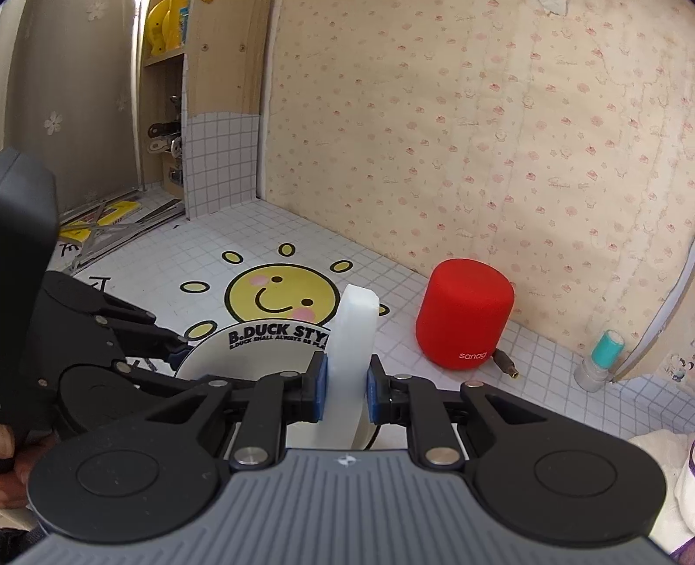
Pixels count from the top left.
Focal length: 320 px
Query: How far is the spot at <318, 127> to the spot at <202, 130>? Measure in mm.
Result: Roughly 171 mm.
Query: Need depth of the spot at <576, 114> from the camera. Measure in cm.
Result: Roughly 21.8 cm.
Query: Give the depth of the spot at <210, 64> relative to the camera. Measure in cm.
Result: Roughly 35.3 cm.
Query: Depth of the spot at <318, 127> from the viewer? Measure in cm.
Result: Roughly 41.3 cm.
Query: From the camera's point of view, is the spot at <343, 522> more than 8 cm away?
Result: Nope.
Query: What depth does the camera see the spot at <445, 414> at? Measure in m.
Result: Roughly 0.073 m.
